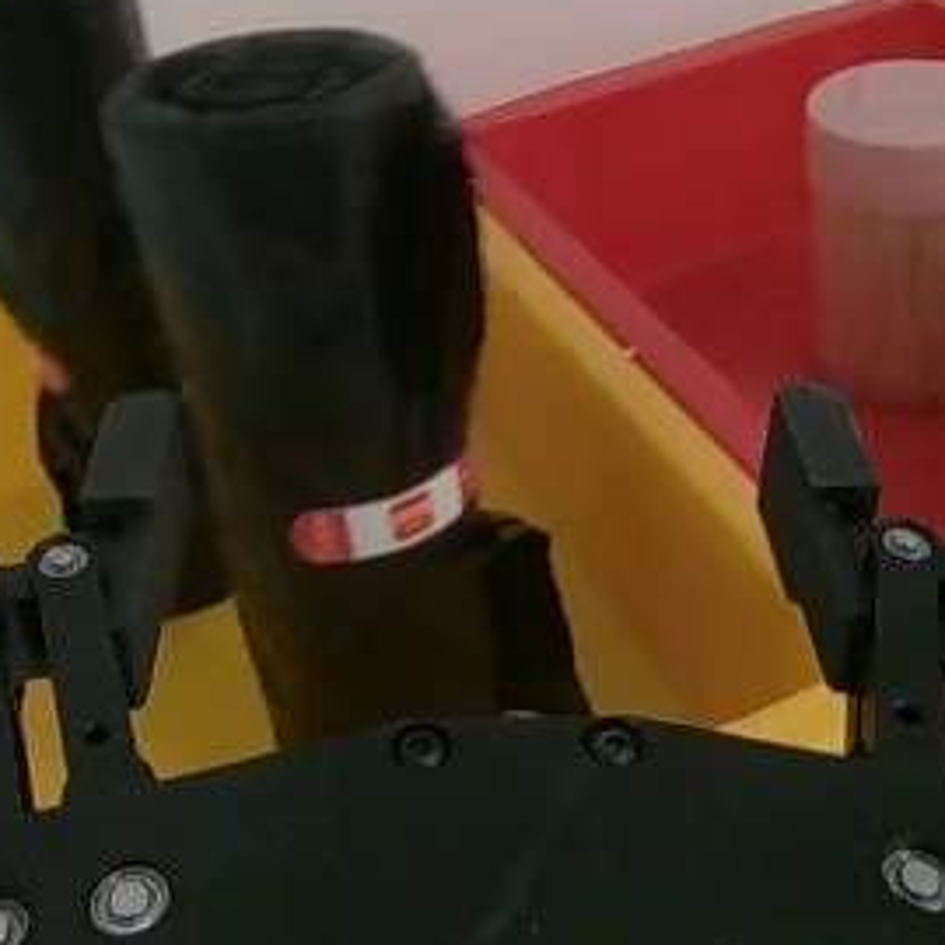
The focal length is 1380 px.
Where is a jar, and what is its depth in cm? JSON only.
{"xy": [908, 152], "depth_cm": 34.6}
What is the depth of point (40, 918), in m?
0.10
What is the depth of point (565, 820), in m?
0.11
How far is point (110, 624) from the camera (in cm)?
14.5
